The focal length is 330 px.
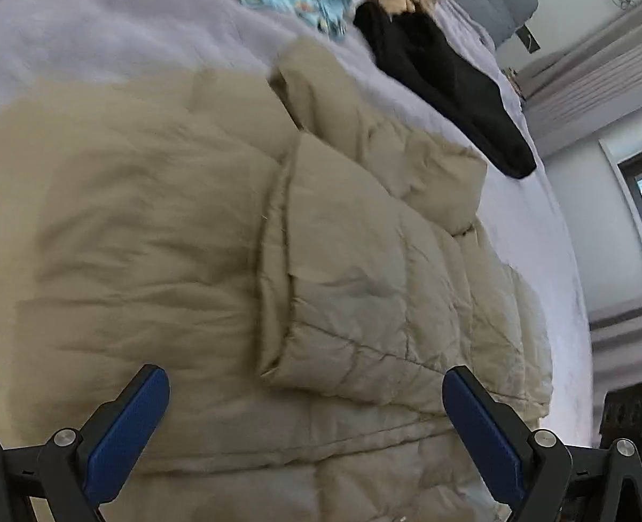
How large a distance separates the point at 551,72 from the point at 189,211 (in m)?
2.11

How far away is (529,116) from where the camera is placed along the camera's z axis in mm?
1429

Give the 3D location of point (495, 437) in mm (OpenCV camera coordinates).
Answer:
(46, 45, 68)

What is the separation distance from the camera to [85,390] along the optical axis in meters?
0.09

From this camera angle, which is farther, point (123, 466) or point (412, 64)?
point (412, 64)

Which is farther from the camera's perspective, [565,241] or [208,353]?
[565,241]

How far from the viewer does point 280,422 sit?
0.14m

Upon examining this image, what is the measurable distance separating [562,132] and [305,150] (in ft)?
5.67

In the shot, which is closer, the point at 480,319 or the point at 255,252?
the point at 255,252

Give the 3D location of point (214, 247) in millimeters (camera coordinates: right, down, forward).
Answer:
(-49, -7, 145)

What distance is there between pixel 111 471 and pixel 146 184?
0.12 meters

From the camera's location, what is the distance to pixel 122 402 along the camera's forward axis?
0.07 meters

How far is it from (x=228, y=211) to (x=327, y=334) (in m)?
0.07

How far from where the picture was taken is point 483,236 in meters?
0.33

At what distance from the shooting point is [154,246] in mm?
127

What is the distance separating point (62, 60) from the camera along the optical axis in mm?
151

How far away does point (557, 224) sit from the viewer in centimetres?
78.9
